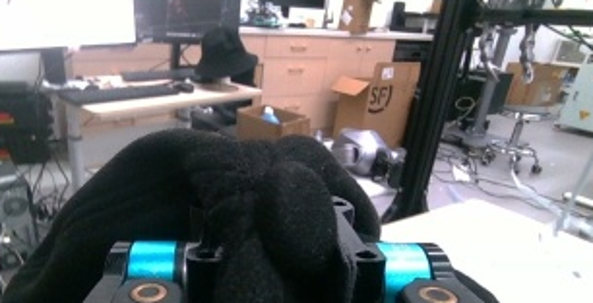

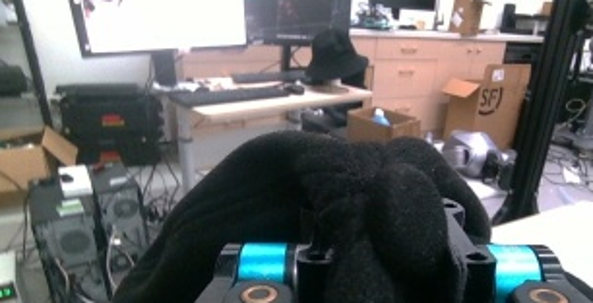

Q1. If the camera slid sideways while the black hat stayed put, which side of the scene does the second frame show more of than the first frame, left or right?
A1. Left

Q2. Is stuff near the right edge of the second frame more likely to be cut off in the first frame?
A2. No

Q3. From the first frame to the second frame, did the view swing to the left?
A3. Yes

